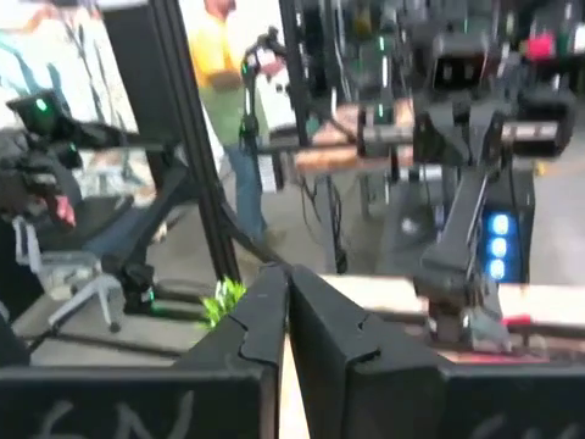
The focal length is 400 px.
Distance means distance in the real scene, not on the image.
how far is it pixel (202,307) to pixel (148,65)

2586 mm.

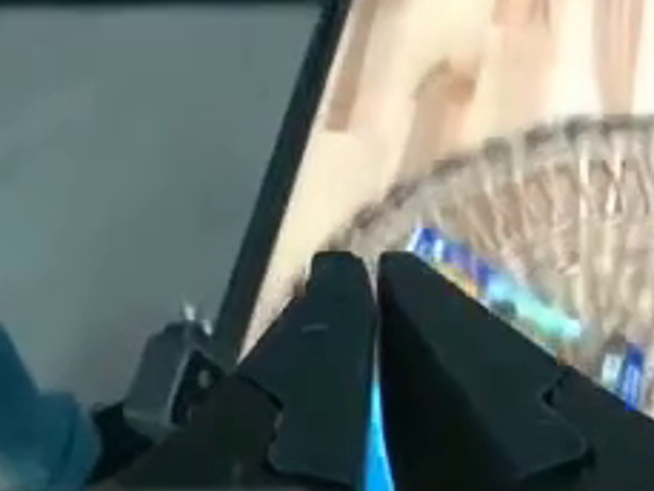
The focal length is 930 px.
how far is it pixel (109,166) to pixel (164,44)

291 mm.

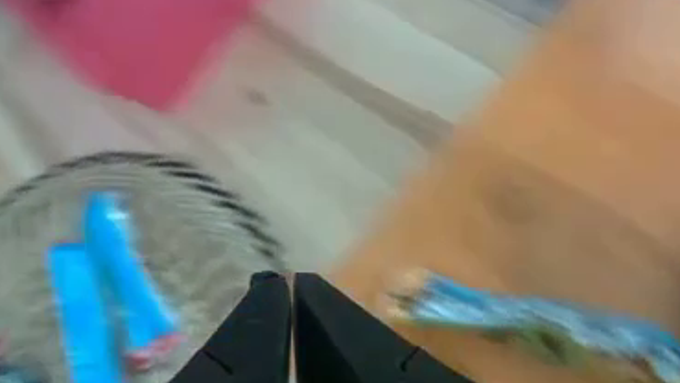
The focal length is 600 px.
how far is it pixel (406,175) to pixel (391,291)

66 mm.

